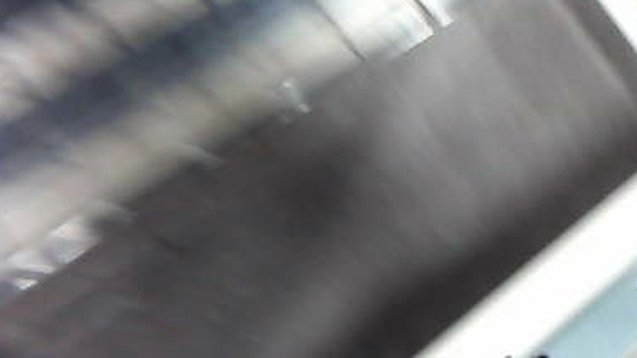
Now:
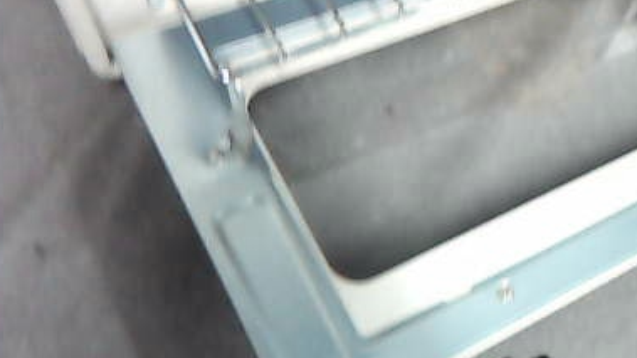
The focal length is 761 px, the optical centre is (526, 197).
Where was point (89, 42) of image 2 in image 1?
out of view
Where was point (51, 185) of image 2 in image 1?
out of view
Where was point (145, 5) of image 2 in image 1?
out of view
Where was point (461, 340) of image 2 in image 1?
out of view
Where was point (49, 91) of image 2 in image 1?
out of view
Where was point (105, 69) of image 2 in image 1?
out of view
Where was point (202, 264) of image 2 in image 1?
out of view
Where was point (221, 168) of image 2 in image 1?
out of view
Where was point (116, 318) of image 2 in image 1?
out of view
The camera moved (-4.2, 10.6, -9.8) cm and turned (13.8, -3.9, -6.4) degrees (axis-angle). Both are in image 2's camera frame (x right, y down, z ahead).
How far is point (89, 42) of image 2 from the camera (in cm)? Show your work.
Match in image 1: out of view, so can't triangulate
Depth by eye ≈ 27.6 cm
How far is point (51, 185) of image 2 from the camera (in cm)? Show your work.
Match in image 1: out of view, so can't triangulate
Depth by eye ≈ 29.7 cm
